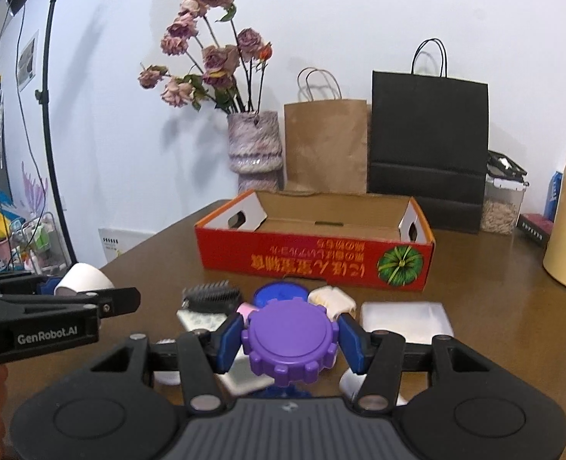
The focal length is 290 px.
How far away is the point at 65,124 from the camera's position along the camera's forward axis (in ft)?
3.418

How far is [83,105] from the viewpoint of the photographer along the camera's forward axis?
95.5cm

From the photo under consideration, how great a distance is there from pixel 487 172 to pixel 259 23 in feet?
2.200

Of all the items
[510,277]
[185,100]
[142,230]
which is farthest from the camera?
[142,230]

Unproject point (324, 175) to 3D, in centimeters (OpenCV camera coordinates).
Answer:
(9.5, -12.7, 64.8)

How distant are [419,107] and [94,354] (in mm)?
668

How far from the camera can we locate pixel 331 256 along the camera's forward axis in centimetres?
35.6

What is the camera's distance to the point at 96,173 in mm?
1055

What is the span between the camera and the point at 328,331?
4.66 inches

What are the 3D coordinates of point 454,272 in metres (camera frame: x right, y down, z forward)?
(0.262, 0.061, 0.375)

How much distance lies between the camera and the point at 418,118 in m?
0.498

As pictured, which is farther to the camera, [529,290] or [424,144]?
[424,144]

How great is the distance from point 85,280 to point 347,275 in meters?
0.298

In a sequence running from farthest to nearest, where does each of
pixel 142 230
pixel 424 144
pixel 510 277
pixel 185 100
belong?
pixel 142 230, pixel 185 100, pixel 424 144, pixel 510 277

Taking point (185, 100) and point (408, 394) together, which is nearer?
point (408, 394)

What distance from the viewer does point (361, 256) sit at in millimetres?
343

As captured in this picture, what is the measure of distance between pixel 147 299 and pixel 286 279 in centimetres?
19.6

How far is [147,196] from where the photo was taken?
98.0 cm

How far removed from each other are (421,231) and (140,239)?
104.0 centimetres

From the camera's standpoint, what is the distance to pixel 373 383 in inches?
2.39

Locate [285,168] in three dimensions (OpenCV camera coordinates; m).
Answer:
(0.006, -0.161, 0.741)

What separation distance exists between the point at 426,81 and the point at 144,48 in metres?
0.889

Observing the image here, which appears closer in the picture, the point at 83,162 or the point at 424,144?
the point at 424,144
